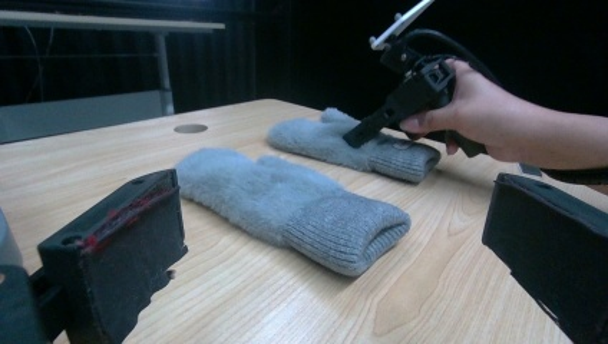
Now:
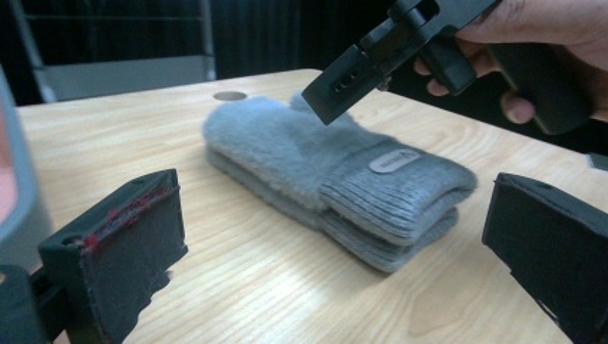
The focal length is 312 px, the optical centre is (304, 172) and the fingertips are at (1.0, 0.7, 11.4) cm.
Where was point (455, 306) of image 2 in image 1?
[413, 305]
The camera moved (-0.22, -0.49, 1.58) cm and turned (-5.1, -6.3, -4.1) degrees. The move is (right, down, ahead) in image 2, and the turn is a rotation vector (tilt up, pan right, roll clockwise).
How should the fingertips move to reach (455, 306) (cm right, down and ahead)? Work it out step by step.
Same point in image 1: (413, 305)
Lens distortion: small
Without the rotation = (413, 305) rotated by (5.1, 6.3, 4.1) degrees = (439, 287)
Parallax in y = 287 - 306 = -19 px
Pixels from centre = 287 - 172 = 115 px
Depth = (focal length · move down - pixels from centre · move ahead) / parallax = (312 · (-0.49) - 115 · 1.58) / (-19) = (-152.88 - 181.7) / (-19) = -334.58 / (-19) = 17.6 cm
Right of the camera = (x - centre x) · depth / focal length = (455 - 304) · 17.6 / 312 = 8.5 cm
Down from the camera = (y - centre y) · depth / focal length = (306 - 172) · 17.6 / 312 = 7.6 cm
From the fingertips = (right, down, depth) - fingertips = (8.5, 7.6, 17.6) - (1.0, 0.7, 11.4) = (7.5, 6.9, 6.2) cm
Is that point where the fingertips would close? no
